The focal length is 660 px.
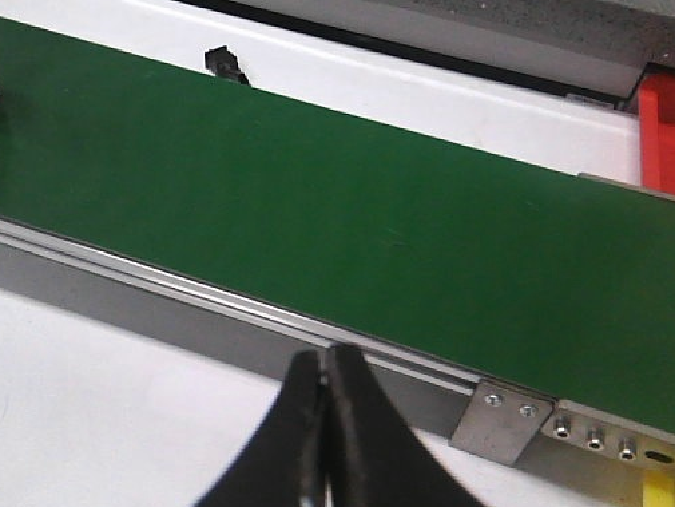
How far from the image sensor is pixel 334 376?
10.0cm

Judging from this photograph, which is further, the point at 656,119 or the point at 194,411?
the point at 656,119

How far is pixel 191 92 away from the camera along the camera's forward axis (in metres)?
0.399

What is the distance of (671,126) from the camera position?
53.1cm

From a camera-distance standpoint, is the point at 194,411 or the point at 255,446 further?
the point at 194,411

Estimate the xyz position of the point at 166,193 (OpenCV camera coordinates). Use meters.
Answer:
(-0.091, -0.032, 0.347)

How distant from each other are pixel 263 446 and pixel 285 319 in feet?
0.756

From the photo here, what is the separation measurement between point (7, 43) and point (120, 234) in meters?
0.184

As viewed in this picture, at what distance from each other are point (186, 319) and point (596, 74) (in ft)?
1.253

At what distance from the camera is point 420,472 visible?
7.6cm

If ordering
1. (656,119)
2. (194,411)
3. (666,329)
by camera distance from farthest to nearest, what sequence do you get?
(656,119)
(194,411)
(666,329)

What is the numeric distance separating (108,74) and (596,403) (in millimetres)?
328

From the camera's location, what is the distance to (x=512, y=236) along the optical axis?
0.354 meters

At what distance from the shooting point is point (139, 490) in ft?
1.056

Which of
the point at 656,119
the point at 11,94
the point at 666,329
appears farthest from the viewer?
the point at 656,119

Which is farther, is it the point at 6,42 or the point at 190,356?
the point at 6,42

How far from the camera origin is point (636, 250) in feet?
1.168

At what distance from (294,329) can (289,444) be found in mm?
233

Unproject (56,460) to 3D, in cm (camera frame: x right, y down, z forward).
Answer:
(-13.7, 10.1, 32.6)

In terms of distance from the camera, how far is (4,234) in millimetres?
332

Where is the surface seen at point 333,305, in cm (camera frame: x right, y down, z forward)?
(-0.2, 2.5, 31.4)

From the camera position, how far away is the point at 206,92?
0.400m

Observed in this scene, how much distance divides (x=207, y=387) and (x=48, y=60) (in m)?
0.228
